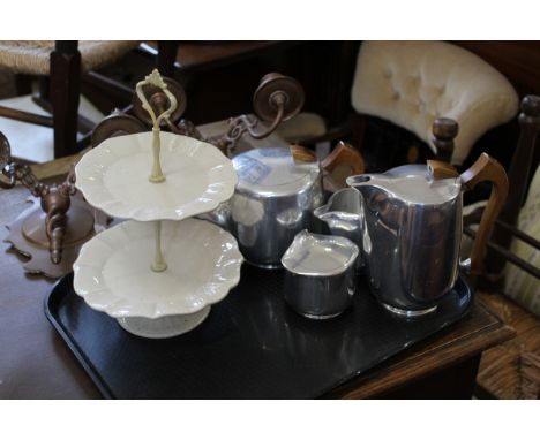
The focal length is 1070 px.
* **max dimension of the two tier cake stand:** 34 cm
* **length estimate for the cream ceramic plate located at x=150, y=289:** 22 cm
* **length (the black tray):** 52 cm
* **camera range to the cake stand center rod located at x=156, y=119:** 130 cm
